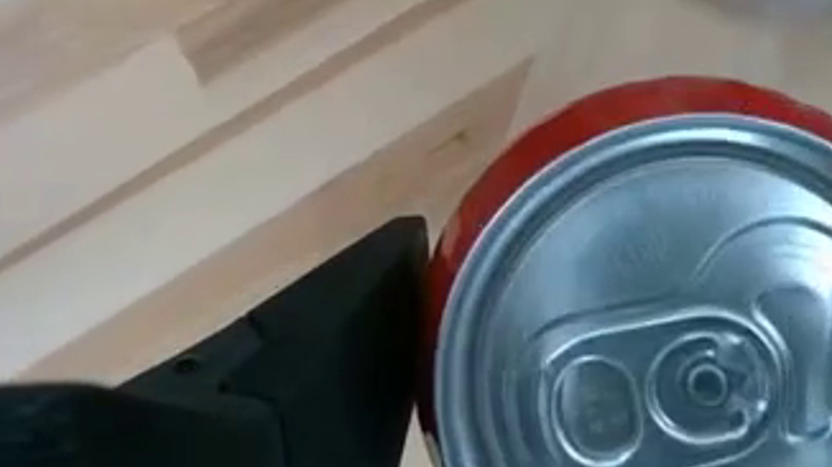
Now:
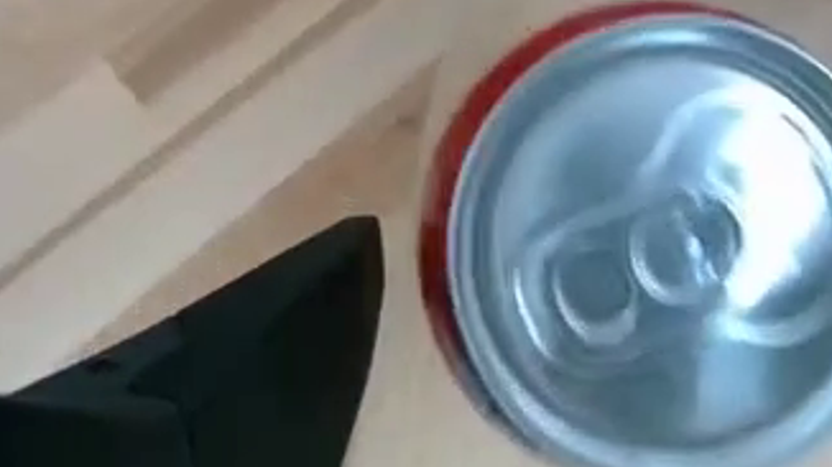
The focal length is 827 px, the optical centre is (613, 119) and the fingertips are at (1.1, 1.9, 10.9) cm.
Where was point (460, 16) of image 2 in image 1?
[539, 36]
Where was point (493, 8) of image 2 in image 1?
[584, 40]
